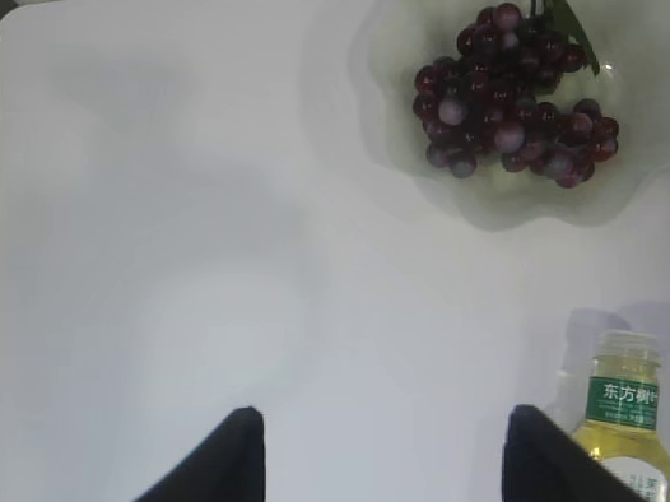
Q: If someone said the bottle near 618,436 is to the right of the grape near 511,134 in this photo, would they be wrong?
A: no
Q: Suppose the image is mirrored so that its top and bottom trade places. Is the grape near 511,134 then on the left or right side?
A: right
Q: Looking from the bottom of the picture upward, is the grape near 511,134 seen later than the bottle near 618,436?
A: yes
